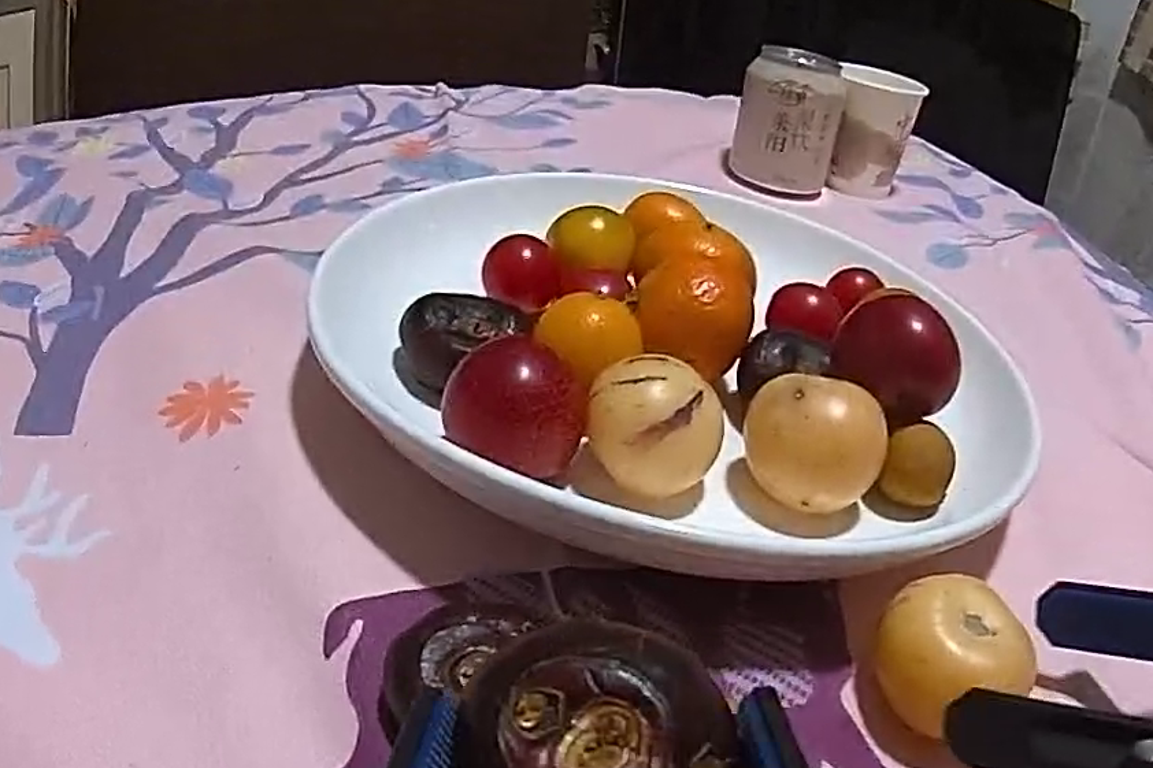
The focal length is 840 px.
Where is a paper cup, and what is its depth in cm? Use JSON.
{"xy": [882, 100], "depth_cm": 48.1}
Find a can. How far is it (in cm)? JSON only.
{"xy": [792, 88], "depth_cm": 45.7}
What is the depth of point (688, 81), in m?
1.238
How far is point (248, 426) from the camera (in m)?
0.250
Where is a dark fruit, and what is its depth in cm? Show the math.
Location: (593, 754)
Opposite edges: (456, 759), (736, 759)
Size in pixels = 736 - 456 = 280 px
Physical size: about 3.8 cm
Distance from the camera = focal length * physical size / size in pixels = 840 * 3.8 / 280 = 11.4 cm
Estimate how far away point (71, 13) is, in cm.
91.7
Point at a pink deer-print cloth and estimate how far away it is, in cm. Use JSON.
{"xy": [7, 563], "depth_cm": 19.4}
